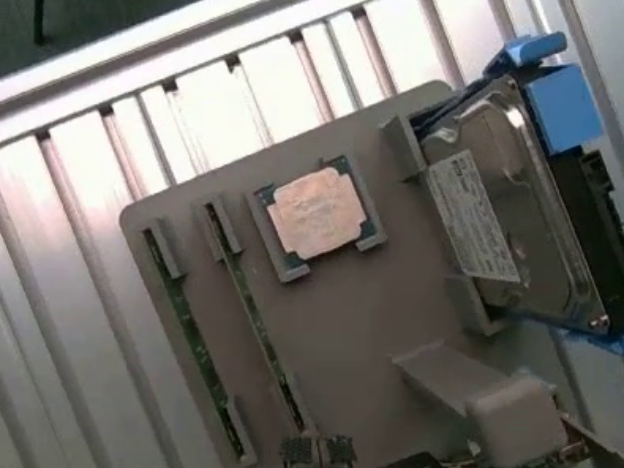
Operator: Find the depth of the ram near x=198, y=345.
Robot: 339 mm
Operator: depth from camera for the surface at x=274, y=255
Robot: 348 mm
Operator: Tell me if the surface at x=146, y=280 is nearer to the camera than 670 mm.
Robot: yes
Operator: Give the depth of the surface at x=531, y=369 relative to the camera.
Robot: 373 mm
Operator: Find out if the surface at x=41, y=150 is farther than 700 mm from the camera
Robot: no
